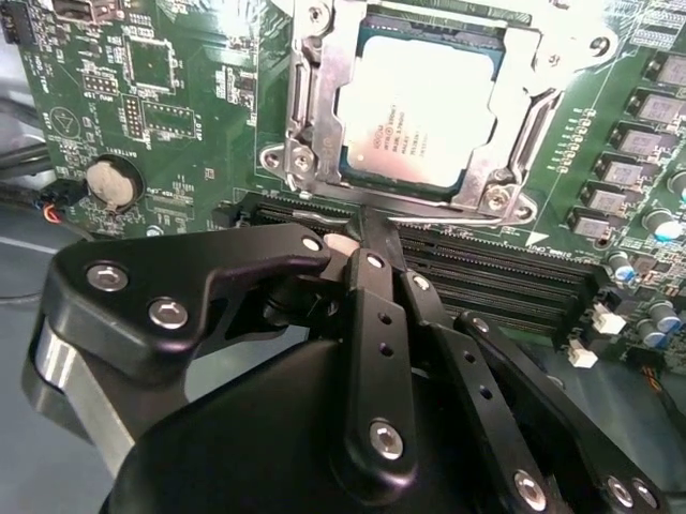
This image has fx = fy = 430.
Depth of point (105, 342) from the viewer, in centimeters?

Roughly 6.6 centimeters.

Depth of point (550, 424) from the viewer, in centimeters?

Roughly 9.4 centimeters.

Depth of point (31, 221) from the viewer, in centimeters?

Roughly 21.3 centimeters.

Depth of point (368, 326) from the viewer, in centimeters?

Roughly 8.7 centimeters.

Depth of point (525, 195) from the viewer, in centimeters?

Roughly 15.2 centimeters.

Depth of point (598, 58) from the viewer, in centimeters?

Roughly 12.3 centimeters.

